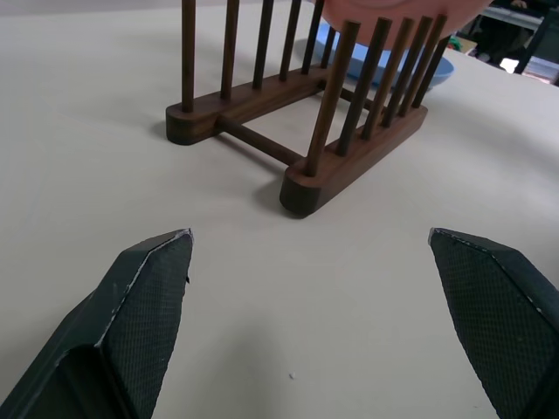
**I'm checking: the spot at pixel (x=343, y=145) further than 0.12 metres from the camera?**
Yes

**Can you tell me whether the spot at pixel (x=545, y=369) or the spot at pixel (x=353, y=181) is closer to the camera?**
The spot at pixel (x=545, y=369)

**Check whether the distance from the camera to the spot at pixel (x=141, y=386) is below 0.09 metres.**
Yes

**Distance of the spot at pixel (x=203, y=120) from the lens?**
0.232 metres

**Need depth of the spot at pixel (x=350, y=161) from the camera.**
0.215 metres

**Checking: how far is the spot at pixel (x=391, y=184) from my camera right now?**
0.242 metres

